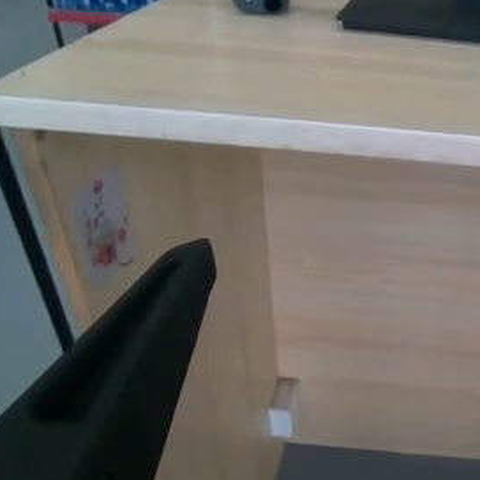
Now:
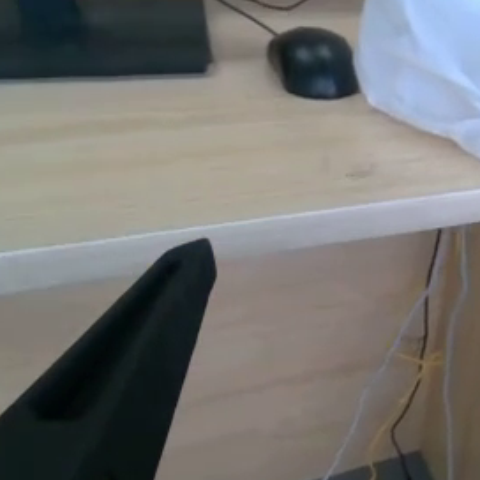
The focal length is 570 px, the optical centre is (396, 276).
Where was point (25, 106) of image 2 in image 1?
[472, 61]
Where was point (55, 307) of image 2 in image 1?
[366, 239]
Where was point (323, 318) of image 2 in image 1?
out of view
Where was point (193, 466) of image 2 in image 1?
[417, 410]
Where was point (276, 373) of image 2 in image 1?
out of view
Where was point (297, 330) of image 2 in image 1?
out of view
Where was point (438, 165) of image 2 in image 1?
out of view
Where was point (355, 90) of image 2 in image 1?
out of view
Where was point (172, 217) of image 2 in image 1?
out of view
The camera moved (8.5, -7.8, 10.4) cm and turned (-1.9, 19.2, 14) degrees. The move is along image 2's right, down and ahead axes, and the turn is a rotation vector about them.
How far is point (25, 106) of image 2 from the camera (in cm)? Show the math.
In image 1: (472, 61)
Lens distortion: small
Corrected for the turn = (472, 61) rotated by (1.9, -19.2, -14) degrees = (221, 44)
Parallax in x = 221 - 25 = 196 px
Pixels from centre = 221 - 396 = -175 px
Depth = (focal length × move right - pixels from centre × move ahead) / parallax = (570 × 8.5 - (-175) × 10.4) / 196 = (4845 - (-1820)) / 196 = 6665 / 196 = 34.0 cm
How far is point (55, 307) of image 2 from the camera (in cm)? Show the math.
In image 1: (366, 239)
Lens distortion: small
Corrected for the turn = (366, 239) rotated by (1.9, -19.2, -14) degrees = (153, 250)
Parallax in x = 153 - 55 = 98 px
Pixels from centre = 153 - 396 = -243 px
Depth = (focal length × move right - pixels from centre × move ahead) / parallax = (570 × 8.5 - (-243) × 10.4) / 98 = (4845 - (-2527.2)) / 98 = 7372.2 / 98 = 75.2 cm
